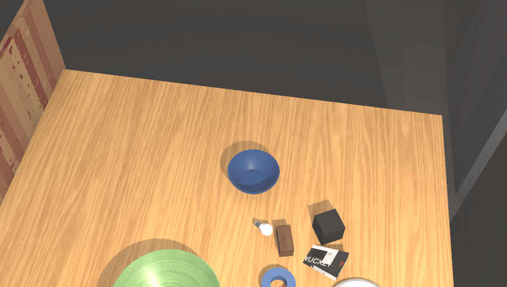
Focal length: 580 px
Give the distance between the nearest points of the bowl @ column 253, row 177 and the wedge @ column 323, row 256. 0.144 metres
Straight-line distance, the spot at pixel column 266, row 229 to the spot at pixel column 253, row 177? 0.142 metres
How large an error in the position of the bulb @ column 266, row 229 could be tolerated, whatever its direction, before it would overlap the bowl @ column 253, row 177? 0.055 metres
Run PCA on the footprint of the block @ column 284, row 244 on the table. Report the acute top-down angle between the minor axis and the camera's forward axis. 84°
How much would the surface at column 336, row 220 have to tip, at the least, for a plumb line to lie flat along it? 90°
